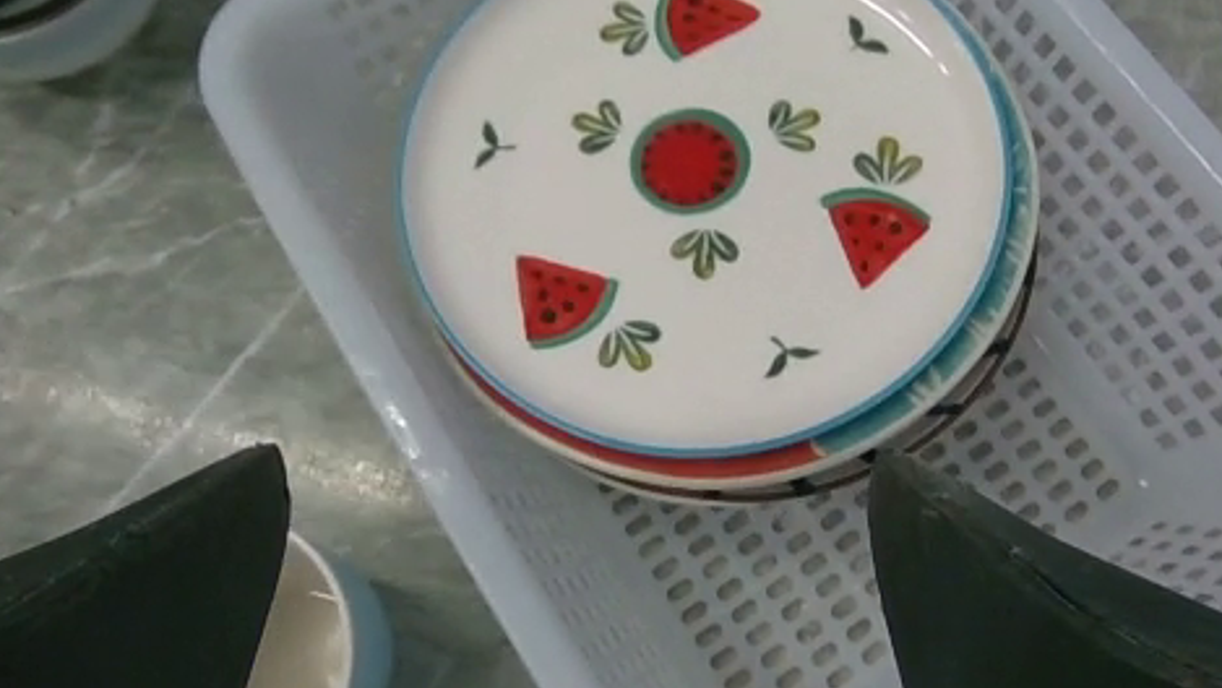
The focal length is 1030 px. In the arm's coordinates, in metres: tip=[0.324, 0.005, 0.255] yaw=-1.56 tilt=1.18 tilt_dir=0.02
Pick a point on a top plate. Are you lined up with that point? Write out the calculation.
Top plate: at (707, 170)
Going straight down, the gripper lands at: (609, 590)
Error right in the picture ~ 0.034 m
Error up in the picture ~ 0.140 m
Picture right, in the arm's axes = (cos(yaw), sin(yaw)) = (cos(-1.56), sin(-1.56)) = (0.011, -1.000)
Picture up, in the arm's axes = (-sin(yaw), cos(yaw)) = (1.000, 0.011)
Move = error right * picture right + error up * picture up = 0.034 * (0.011, -1.000) + 0.140 * (1.000, 0.011) = (0.140, -0.032) m
Goal = tip + move = (0.324, 0.005) + (0.140, -0.032) = (0.464, -0.027) m
Distance to move = sqrt(0.140**2 + (-0.032)**2) = 0.144 m
Lined up (within 0.02 m)? 0.144 >= 0.02, so no
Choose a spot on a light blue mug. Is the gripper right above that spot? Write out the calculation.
Light blue mug: at (347, 660)
Going straight down, the gripper lands at: (609, 590)
Error right in the picture ~ -0.070 m
Error up in the picture ~ -0.024 m
Picture right, in the arm's axes = (cos(yaw), sin(yaw)) = (cos(-1.56), sin(-1.56)) = (0.011, -1.000)
Picture up, in the arm's axes = (-sin(yaw), cos(yaw)) = (1.000, 0.011)
Move = error right * picture right + error up * picture up = -0.070 * (0.011, -1.000) + (-0.024) * (1.000, 0.011) = (-0.025, 0.070) m
Goal = tip + move = (0.324, 0.005) + (-0.025, 0.070) = (0.299, 0.075) m
Distance to move = sqrt((-0.025)**2 + 0.070**2) = 0.074 m
Lined up (within 0.02 m)? 0.074 >= 0.02, so no
